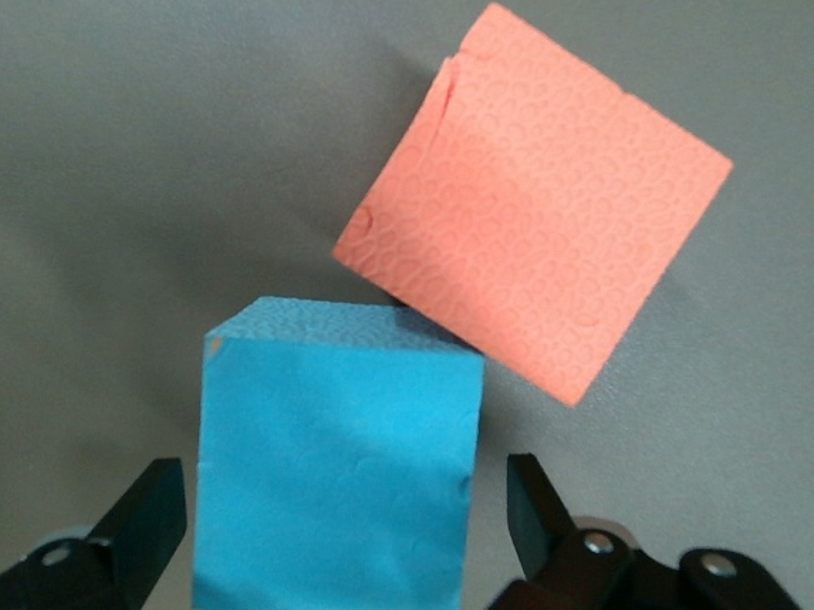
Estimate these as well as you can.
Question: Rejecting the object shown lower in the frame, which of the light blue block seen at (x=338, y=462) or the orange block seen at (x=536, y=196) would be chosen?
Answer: the orange block

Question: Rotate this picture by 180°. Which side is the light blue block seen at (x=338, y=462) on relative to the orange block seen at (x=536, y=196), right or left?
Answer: right

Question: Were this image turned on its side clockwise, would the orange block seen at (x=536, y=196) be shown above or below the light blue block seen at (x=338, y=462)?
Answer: below

